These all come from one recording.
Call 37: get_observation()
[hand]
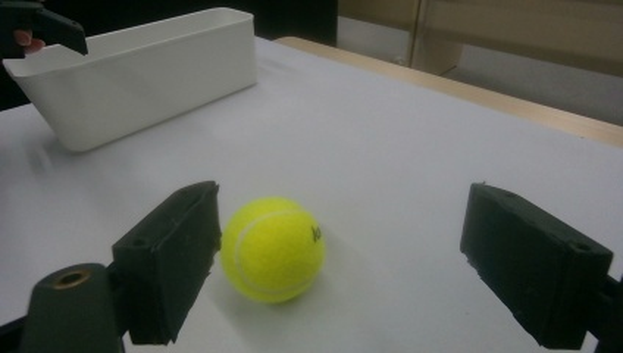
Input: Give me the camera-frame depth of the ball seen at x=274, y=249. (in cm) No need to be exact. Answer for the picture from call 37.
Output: 18 centimetres
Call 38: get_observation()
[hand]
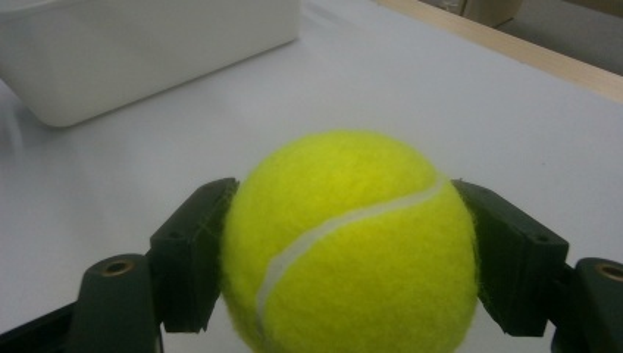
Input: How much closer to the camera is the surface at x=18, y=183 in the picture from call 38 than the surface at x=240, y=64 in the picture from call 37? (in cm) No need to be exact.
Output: 21 centimetres
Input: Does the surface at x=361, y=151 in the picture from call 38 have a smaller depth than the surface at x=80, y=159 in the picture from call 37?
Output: yes
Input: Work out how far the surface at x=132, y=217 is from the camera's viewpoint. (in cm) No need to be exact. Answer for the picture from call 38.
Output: 21 centimetres
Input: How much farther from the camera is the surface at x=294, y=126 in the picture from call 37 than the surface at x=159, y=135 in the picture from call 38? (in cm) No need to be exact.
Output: 13 centimetres
